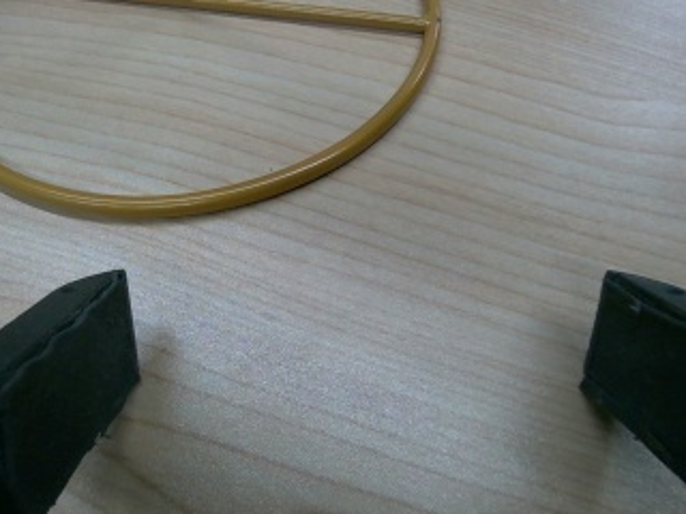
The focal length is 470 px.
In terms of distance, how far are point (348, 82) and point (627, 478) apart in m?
0.15

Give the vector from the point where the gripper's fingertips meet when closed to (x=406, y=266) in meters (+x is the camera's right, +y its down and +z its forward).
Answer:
(0.016, -0.006, 0.028)

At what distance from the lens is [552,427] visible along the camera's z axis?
0.12 m

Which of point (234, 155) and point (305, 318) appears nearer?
point (305, 318)

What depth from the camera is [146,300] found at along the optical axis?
0.13m

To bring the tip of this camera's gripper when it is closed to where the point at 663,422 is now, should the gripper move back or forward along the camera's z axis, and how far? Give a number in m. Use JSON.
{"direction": "back", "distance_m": 0.032}

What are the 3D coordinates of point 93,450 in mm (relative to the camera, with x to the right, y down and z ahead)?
(-52, 40, 93)

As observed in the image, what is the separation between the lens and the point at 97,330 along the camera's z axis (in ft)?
0.26

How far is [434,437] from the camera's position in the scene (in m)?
0.12

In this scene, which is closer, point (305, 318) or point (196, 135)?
point (305, 318)

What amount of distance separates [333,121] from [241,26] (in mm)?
61

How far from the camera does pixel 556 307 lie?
137 millimetres

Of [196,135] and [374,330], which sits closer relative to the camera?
[374,330]

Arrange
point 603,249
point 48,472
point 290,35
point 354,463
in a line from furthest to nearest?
point 290,35, point 603,249, point 354,463, point 48,472

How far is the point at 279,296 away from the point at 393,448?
0.168 ft

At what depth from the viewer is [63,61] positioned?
17.2 cm

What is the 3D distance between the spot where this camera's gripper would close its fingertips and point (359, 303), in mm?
23

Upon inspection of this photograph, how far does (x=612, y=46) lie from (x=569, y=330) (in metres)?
0.12

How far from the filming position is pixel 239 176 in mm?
152

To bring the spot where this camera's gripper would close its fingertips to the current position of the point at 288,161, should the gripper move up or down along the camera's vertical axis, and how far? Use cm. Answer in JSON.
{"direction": "up", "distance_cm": 4.0}

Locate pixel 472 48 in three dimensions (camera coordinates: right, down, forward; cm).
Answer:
(5.1, -8.2, 18.5)

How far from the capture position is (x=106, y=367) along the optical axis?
81mm

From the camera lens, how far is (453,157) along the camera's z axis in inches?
6.29

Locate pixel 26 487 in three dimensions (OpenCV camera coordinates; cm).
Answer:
(-4.3, 3.2, 6.1)

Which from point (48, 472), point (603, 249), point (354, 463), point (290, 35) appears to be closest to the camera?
point (48, 472)

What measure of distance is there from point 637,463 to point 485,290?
0.06 m

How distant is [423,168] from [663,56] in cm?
11.2
